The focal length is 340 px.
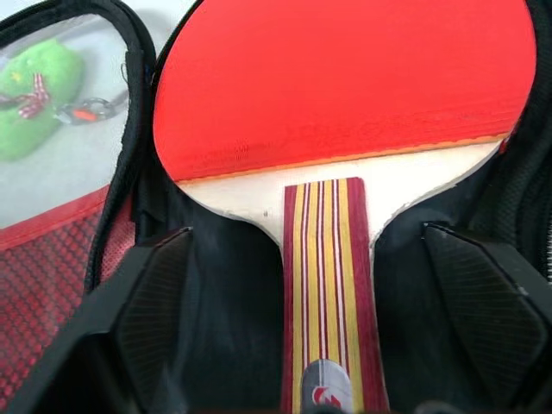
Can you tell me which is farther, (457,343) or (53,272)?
(53,272)

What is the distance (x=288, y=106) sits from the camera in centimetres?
12.4

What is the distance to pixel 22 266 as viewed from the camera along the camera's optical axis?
144 millimetres

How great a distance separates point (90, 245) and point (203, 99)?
0.247 feet

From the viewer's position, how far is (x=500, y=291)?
0.068 m

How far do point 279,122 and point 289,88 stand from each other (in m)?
0.015

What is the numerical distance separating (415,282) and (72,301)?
0.122 metres

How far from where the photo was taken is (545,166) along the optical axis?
0.105 m

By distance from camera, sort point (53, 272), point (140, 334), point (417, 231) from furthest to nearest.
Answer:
point (53, 272), point (417, 231), point (140, 334)

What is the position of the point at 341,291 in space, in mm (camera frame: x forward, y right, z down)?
(88, 18, 22)

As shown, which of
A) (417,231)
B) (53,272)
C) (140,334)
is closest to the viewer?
(140,334)

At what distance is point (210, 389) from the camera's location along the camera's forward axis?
99 mm

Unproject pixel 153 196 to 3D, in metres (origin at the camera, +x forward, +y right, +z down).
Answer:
(0.140, -0.048, -0.004)

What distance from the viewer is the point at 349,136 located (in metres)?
0.112

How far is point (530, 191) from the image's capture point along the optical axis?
0.106m

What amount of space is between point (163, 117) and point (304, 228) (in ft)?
0.271

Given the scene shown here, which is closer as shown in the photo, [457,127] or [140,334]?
[140,334]

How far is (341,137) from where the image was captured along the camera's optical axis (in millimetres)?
112

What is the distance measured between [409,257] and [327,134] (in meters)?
0.047

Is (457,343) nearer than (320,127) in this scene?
Yes

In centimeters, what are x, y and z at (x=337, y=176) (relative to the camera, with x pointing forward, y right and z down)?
(10.7, 2.1, -1.0)

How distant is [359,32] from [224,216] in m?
0.084

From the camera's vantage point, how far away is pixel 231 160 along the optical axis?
4.74 inches
